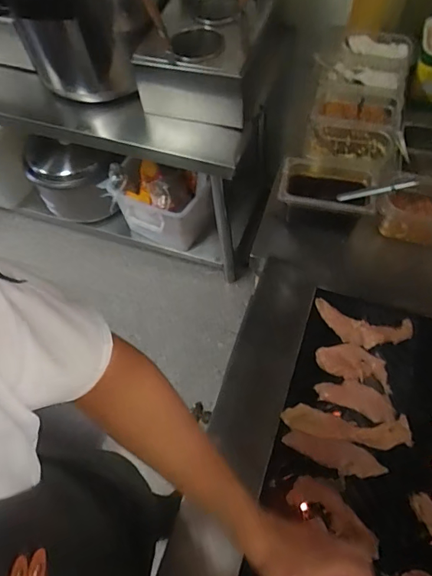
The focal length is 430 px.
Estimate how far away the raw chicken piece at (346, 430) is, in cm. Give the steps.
Endpoints: (281, 419), (411, 434)
Physical size ≈ 19.4 cm
Size in the image = √((411 - 281)² + (434 - 419)²) = 131 px
Depth = focal length × physical size / size in the image = 430 × 19.4 / 131 = 63.7 cm
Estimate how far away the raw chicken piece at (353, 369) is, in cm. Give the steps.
Endpoints: (316, 350), (387, 375)
Physical size ≈ 12.0 cm
Size in the image = √((387 - 316)² + (375 - 350)²) = 75 px
Depth = focal length × physical size / size in the image = 430 × 12.0 / 75 = 68.8 cm
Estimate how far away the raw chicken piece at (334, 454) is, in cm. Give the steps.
Endpoints: (287, 433), (382, 475)
Physical size ≈ 14.9 cm
Size in the image = √((382 - 287)² + (475 - 433)²) = 104 px
Depth = focal length × physical size / size in the image = 430 × 14.9 / 104 = 61.6 cm
